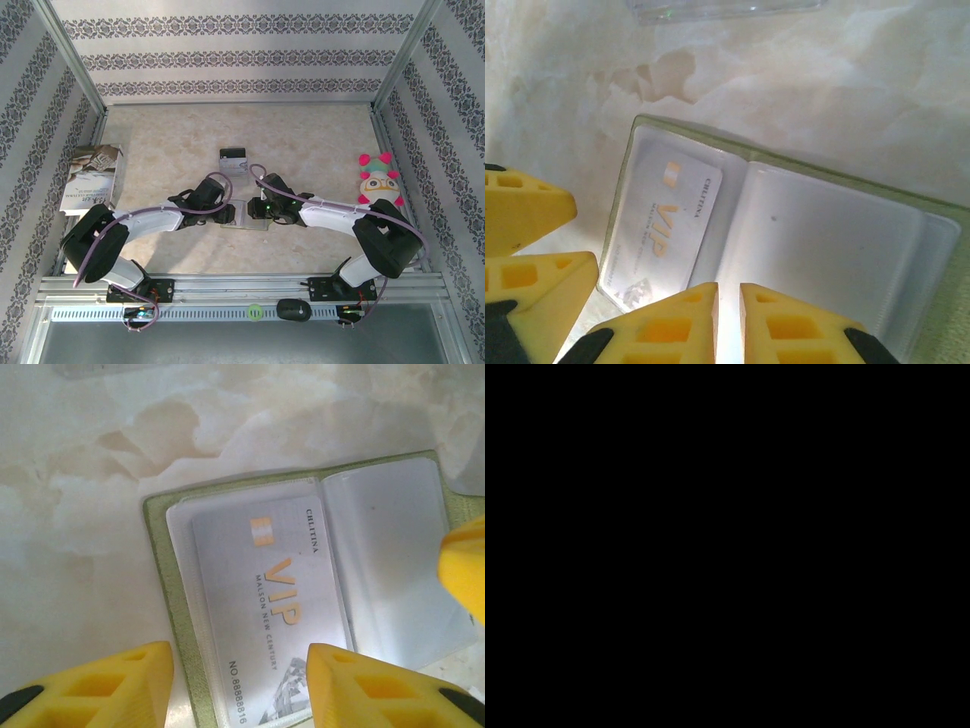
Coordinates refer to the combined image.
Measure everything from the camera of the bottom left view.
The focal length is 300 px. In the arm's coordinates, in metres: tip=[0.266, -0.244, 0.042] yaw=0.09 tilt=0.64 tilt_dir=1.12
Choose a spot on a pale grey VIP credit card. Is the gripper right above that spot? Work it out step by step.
Pale grey VIP credit card: pixel (266, 592)
Where the gripper would land: (215, 638)
Offset right in the image ≈ 0.019 m
Offset up in the image ≈ 0.018 m
Image right, in the arm's axes = (cos(yaw), sin(yaw)) = (cos(0.09), sin(0.09)) = (0.996, 0.090)
Image up, in the arm's axes = (-sin(yaw), cos(yaw)) = (-0.090, 0.996)
Move = offset right · image right + offset up · image up = 0.019 · (0.996, 0.090) + 0.018 · (-0.090, 0.996) = (0.017, 0.020) m
Target = tip + move = (0.266, -0.244) + (0.017, 0.020) = (0.283, -0.224) m
Length of the move = √(0.017² + 0.020²) = 0.026 m
Lined up (within 0.02 m)? 0.026 ≥ 0.02, so no
